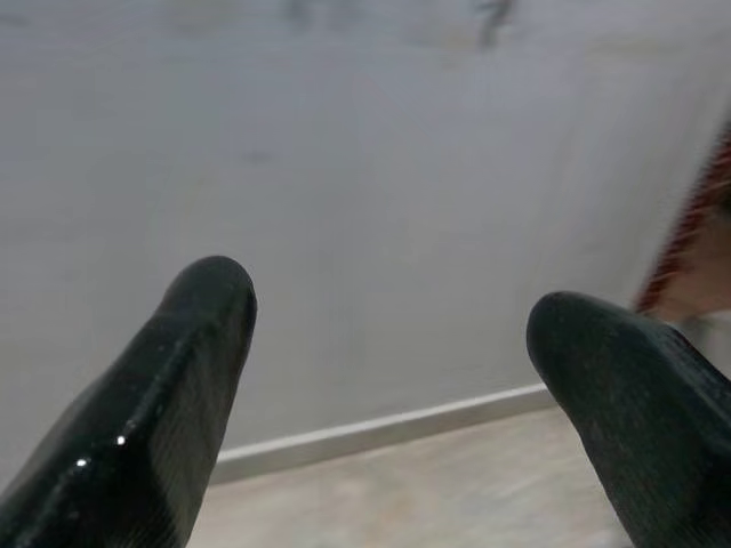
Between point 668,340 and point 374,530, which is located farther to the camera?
point 374,530

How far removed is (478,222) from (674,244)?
17.35 inches

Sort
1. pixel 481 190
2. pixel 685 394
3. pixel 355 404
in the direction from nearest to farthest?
pixel 685 394, pixel 481 190, pixel 355 404

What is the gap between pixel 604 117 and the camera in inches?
28.88

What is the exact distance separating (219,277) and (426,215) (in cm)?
65.5

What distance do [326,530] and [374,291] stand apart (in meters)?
0.460

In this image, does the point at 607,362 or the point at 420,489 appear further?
the point at 420,489

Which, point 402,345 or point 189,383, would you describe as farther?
point 402,345

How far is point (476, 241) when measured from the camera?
77.6cm

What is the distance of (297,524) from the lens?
2.806 ft

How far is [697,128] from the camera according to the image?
0.789m

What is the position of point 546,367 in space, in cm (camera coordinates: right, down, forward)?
(3.8, 2.0, 9.9)

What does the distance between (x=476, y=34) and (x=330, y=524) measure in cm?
84.0

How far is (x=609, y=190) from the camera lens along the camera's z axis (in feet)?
2.618

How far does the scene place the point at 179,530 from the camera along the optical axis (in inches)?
2.67

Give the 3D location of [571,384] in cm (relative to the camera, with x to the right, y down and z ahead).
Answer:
(3.9, 2.2, 8.8)

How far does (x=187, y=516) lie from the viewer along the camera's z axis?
70 mm

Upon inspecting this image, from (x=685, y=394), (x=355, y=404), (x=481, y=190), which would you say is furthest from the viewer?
(x=355, y=404)

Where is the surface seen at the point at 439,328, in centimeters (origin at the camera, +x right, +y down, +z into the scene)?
(13.1, 10.4, 85.2)

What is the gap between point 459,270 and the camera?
79.6cm

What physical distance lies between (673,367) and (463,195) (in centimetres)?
68.6

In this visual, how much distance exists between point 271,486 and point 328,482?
0.367 feet

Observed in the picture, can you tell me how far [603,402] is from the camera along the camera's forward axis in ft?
0.254
